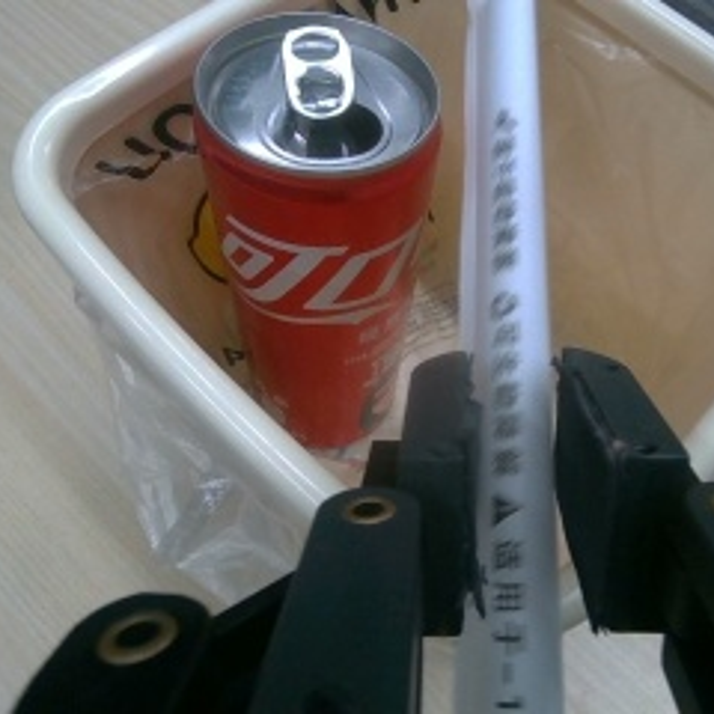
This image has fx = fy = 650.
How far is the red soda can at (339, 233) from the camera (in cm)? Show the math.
Actual size ≈ 4.9 cm
Edge pixels: (218, 233), (420, 233)
Apparent size = 420 - 218 = 202 px
Distance from the camera = focal length * actual size / apparent size = 650 * 4.9 / 202 = 15.8 cm
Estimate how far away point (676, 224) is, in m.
0.21
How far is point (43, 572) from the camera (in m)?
0.23
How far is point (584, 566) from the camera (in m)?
0.08
